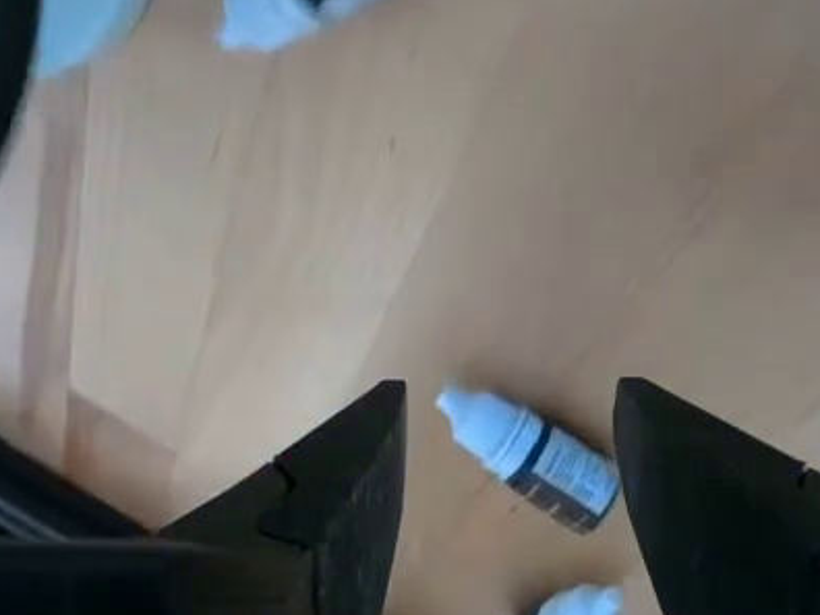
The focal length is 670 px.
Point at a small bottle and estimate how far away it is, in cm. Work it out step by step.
Location: (533, 454)
Opposite edges: (439, 394), (610, 508)
Size in the image = sqrt((610 - 439)^2 + (508 - 394)^2) = 206 px
Actual size ≈ 4.9 cm
Depth = focal length * actual size / size in the image = 670 * 4.9 / 206 = 15.9 cm
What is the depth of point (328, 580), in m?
0.064
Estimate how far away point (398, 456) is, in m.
0.095
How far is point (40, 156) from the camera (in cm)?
17.9
